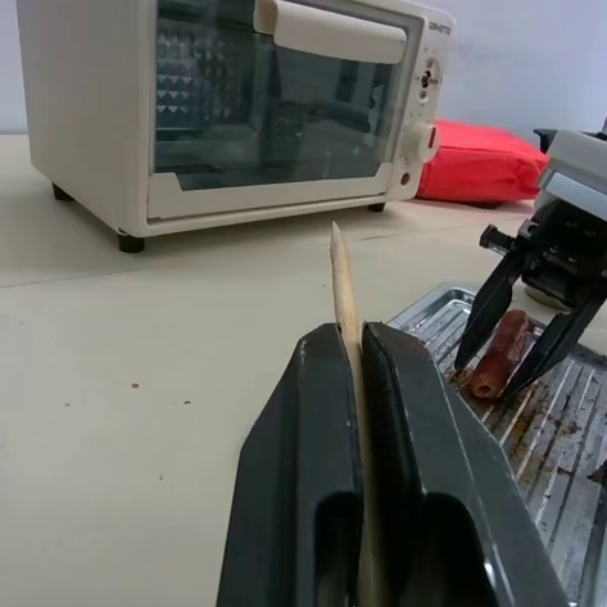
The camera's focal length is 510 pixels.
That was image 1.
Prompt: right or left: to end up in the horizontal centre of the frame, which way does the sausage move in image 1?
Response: Left

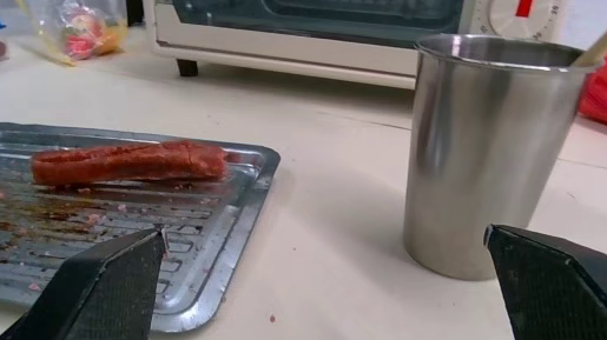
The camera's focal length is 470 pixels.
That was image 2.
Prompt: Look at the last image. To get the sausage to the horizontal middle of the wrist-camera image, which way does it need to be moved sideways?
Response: Right

